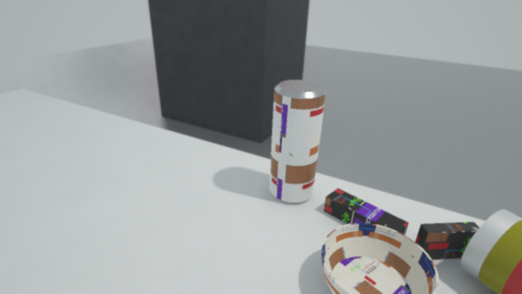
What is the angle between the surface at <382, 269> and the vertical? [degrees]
approx. 90 degrees
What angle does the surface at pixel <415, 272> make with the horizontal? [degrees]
approx. 67 degrees
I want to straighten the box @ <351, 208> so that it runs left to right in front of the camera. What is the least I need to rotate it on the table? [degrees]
approx. 45 degrees
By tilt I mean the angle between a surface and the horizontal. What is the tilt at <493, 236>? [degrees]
approx. 44 degrees
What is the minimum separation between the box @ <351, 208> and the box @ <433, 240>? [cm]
approx. 1.3cm
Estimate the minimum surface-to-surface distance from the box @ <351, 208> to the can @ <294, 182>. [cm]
approx. 2.2cm
